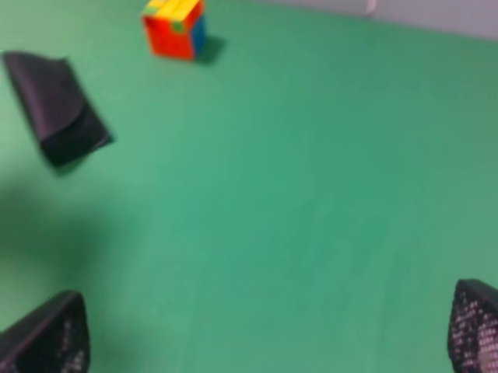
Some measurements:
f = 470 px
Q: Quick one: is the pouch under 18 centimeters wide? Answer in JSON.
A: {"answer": true}
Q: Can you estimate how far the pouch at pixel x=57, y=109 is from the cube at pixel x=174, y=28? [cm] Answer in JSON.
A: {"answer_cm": 17.0}
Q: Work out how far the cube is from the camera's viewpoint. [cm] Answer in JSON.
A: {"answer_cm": 57.0}
